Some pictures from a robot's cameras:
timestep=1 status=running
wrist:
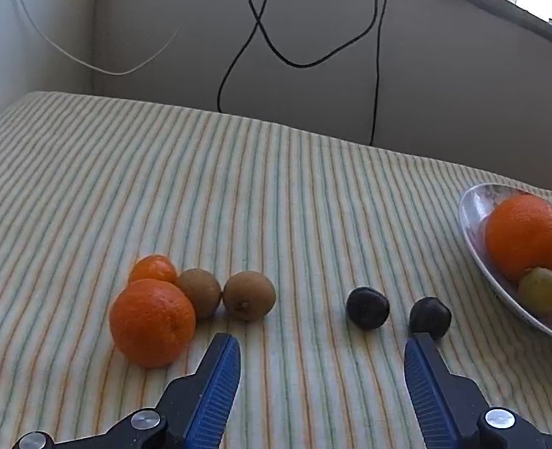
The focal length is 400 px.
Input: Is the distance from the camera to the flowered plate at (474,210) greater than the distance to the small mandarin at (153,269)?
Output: yes
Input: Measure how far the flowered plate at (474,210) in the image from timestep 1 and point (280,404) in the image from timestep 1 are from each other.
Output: about 20.9 centimetres
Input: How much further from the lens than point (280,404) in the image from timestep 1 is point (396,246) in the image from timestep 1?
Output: about 10.1 centimetres
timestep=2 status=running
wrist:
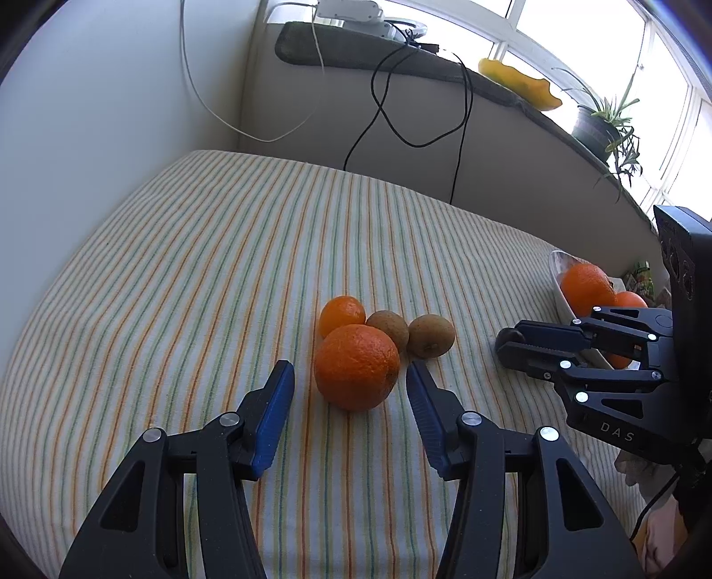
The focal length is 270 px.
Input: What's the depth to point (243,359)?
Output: about 12.4 centimetres
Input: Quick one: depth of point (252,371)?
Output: about 12.1 centimetres
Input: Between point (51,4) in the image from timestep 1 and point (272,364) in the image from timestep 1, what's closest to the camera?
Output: point (272,364) in the image from timestep 1
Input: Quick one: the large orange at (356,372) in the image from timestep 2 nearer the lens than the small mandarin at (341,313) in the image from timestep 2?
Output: yes
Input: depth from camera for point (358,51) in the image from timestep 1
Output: about 48.8 centimetres
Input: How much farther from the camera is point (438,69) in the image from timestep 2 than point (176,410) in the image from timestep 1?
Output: 23.0 centimetres
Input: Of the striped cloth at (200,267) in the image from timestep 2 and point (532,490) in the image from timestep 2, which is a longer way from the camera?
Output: the striped cloth at (200,267) in the image from timestep 2
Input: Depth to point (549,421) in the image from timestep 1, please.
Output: about 16.8 centimetres
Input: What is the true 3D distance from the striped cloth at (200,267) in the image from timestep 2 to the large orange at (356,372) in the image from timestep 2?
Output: about 12.0 centimetres
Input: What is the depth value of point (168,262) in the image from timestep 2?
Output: about 14.9 centimetres
